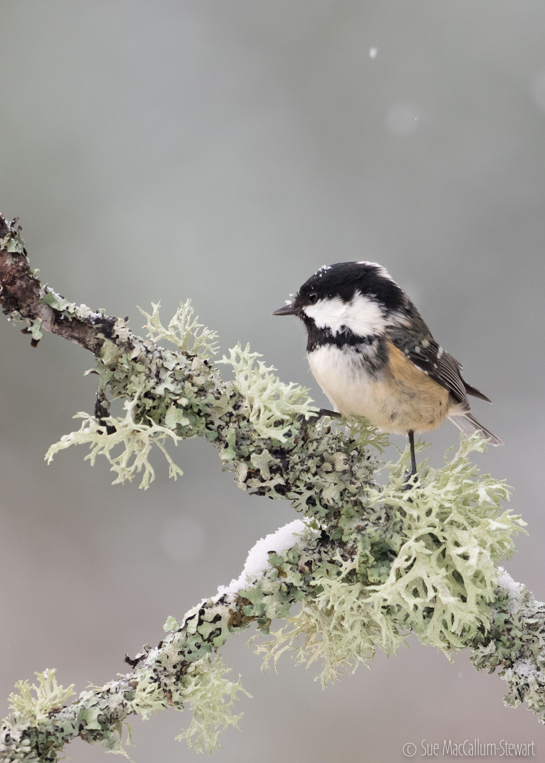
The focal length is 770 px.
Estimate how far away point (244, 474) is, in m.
0.216
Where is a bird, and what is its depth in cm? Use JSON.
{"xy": [380, 355], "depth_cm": 25.2}
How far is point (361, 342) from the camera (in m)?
0.253
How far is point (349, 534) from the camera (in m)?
0.223
